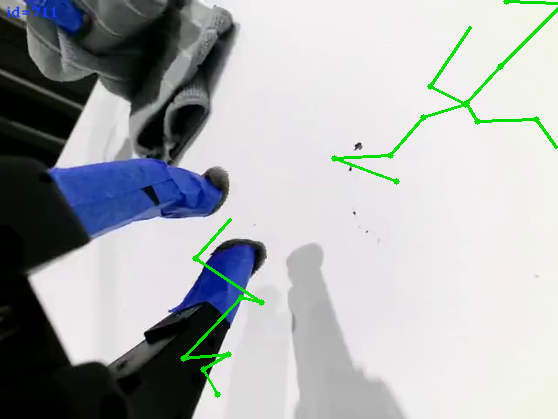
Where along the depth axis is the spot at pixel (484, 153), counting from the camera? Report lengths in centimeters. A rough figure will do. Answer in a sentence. The depth is 12 cm.
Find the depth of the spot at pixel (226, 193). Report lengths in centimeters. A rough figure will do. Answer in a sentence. The spot at pixel (226, 193) sits about 23 cm away.
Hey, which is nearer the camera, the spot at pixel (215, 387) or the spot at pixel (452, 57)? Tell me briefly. the spot at pixel (452, 57)
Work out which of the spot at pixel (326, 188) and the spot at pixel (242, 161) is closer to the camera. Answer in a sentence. The spot at pixel (326, 188) sits closer.
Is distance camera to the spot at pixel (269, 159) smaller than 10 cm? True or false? False.
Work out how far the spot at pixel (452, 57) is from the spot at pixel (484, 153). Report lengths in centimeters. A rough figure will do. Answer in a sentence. The distance is about 4 cm.
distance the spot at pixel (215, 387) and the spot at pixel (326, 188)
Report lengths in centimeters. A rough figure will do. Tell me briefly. About 10 cm apart.
